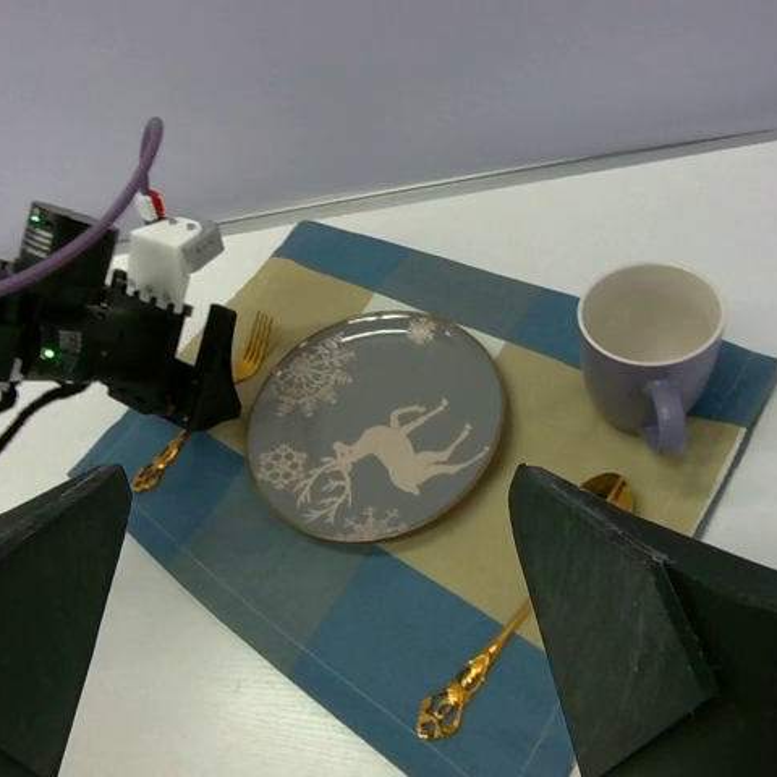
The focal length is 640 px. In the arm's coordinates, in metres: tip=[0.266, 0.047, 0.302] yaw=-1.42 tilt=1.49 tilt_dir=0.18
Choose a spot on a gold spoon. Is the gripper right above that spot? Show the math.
Gold spoon: at (441, 713)
Going straight down, the gripper lands at: (481, 705)
Gap right in the image: about -0.025 m
Gap up in the image: about -0.003 m
Image right, in the arm's axes = (cos(yaw), sin(yaw)) = (cos(-1.42), sin(-1.42)) = (0.150, -0.989)
Image up, in the arm's axes = (-sin(yaw), cos(yaw)) = (0.989, 0.150)
Move = gap right * image right + gap up * image up = -0.025 * (0.150, -0.989) + (-0.003) * (0.989, 0.150) = (-0.007, 0.024) m
New position = tip + move = (0.266, 0.047) + (-0.007, 0.024) = (0.259, 0.071) m
Distance to move = sqrt((-0.007)^2 + 0.024^2) = 0.025 m
Lined up (within 0.02 m)? 0.025 >= 0.02, so no
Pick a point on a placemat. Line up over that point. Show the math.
Placemat: at (369, 624)
Going straight down, the gripper lands at: (481, 705)
Gap right in the image: about -0.068 m
Gap up in the image: about 0.055 m
Image right, in the arm's axes = (cos(yaw), sin(yaw)) = (cos(-1.42), sin(-1.42)) = (0.150, -0.989)
Image up, in the arm's axes = (-sin(yaw), cos(yaw)) = (0.989, 0.150)
Move = gap right * image right + gap up * image up = -0.068 * (0.150, -0.989) + 0.055 * (0.989, 0.150) = (0.044, 0.076) m
New position = tip + move = (0.266, 0.047) + (0.044, 0.076) = (0.310, 0.123) m
Distance to move = sqrt(0.044^2 + 0.076^2) = 0.088 m
Already lined up (within 0.02 m)? 0.088 >= 0.02, so no
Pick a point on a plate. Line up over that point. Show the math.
Plate: at (376, 421)
Going straight down, the gripper lands at: (481, 705)
Gap right in the image: about -0.054 m
Gap up in the image: about 0.212 m
Image right, in the arm's axes = (cos(yaw), sin(yaw)) = (cos(-1.42), sin(-1.42)) = (0.150, -0.989)
Image up, in the arm's axes = (-sin(yaw), cos(yaw)) = (0.989, 0.150)
Move = gap right * image right + gap up * image up = -0.054 * (0.150, -0.989) + 0.212 * (0.989, 0.150) = (0.202, 0.085) m
New position = tip + move = (0.266, 0.047) + (0.202, 0.085) = (0.468, 0.132) m
Distance to move = sqrt(0.202^2 + 0.085^2) = 0.219 m
Already lined up (within 0.02 m)? 0.219 >= 0.02, so no
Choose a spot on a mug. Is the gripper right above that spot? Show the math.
Mug: at (649, 316)
Going straight down, the gripper lands at: (481, 705)
Gap right in the image: about 0.149 m
Gap up in the image: about 0.214 m
Image right, in the arm's axes = (cos(yaw), sin(yaw)) = (cos(-1.42), sin(-1.42)) = (0.150, -0.989)
Image up, in the arm's axes = (-sin(yaw), cos(yaw)) = (0.989, 0.150)
Move = gap right * image right + gap up * image up = 0.149 * (0.150, -0.989) + 0.214 * (0.989, 0.150) = (0.234, -0.115) m
New position = tip + move = (0.266, 0.047) + (0.234, -0.115) = (0.500, -0.068) m
Distance to move = sqrt(0.234^2 + (-0.115)^2) = 0.261 m
Lined up (within 0.02 m)? 0.261 >= 0.02, so no
